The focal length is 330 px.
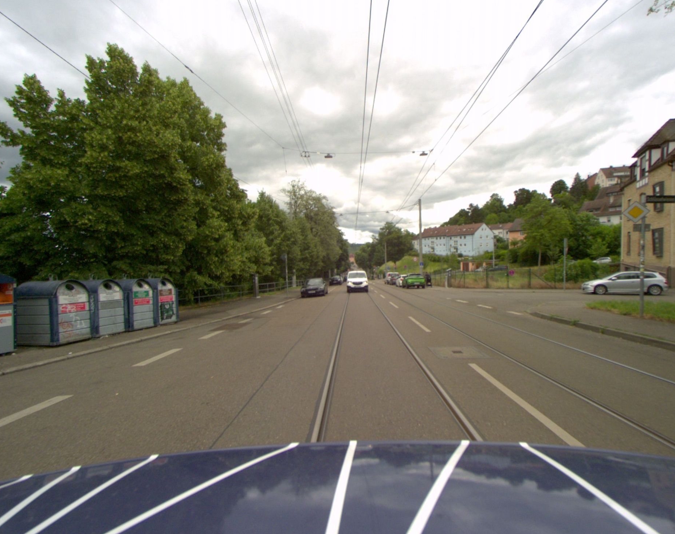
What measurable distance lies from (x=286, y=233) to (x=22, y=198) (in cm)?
1785

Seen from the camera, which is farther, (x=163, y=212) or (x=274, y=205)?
(x=274, y=205)

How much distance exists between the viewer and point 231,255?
19589mm

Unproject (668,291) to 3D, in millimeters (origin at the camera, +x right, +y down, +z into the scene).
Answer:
(19135, 1422, 18131)

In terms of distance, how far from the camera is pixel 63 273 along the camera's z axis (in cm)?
1322

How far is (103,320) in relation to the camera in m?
9.98

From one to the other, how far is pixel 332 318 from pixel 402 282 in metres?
25.9

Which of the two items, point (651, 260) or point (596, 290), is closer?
point (596, 290)

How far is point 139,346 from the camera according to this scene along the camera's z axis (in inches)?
380

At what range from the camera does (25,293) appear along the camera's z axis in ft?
29.8

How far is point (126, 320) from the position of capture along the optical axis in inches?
419

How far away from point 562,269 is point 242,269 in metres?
25.1

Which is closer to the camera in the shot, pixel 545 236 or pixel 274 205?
pixel 274 205

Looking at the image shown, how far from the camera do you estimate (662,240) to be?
2188 cm

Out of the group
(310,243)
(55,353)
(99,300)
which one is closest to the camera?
(55,353)

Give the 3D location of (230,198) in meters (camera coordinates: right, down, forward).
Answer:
(-7.08, -4.50, 22.63)

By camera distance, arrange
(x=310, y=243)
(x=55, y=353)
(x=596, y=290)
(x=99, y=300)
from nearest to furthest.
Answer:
(x=55, y=353) → (x=99, y=300) → (x=596, y=290) → (x=310, y=243)

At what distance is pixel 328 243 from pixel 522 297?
37.6 metres

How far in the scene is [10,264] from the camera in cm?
1298

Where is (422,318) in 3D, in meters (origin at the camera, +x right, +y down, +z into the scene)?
(3.15, 1.90, 11.94)

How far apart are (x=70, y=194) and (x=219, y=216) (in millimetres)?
8874

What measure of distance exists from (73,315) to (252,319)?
6411 millimetres

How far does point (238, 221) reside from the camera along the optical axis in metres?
21.3
